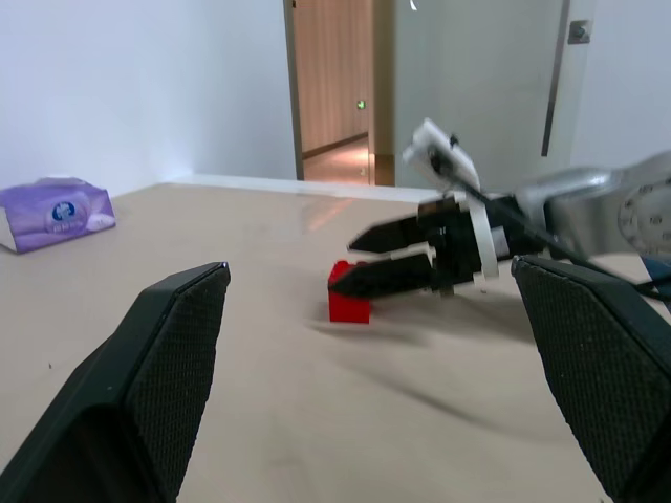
Operator: Straight-line distance, pixel (x=651, y=177) to pixel (x=318, y=483)? (in millimeters) A rough figure will do. Leave out the unit.
Robot: 249
Operator: Straight-line distance, pixel (x=224, y=278) to pixel (x=67, y=246)? (in millimeters) A rough figure will do. Leave out the unit.
Robot: 532
Operator: Straight-line distance, pixel (x=554, y=307) to pixel (x=542, y=300)? (in millimeters) A rough figure will do. Leave out the unit.
Robot: 4
Operator: distance from camera to pixel (x=651, y=177)? (in millimeters) A rough figure will do. Leave out the unit.
Robot: 239
Operator: i need the depth for pixel (x=67, y=246)
(in millimeters) A rough figure will do. Leave out the unit.
Robot: 527
Operator: Tell me the distance from the camera to pixel (x=537, y=217). (in millimeters) A rough figure will do. Leave out the unit.
Robot: 279
Operator: Report the depth value at pixel (x=318, y=483). (in millimeters) A rough figure will do. Leave out the unit.
Robot: 186
Operator: If I'm looking through this camera, how far away is pixel (x=224, y=278)? (in millimeters) A rough figure will do. Leave out the unit.
Robot: 102
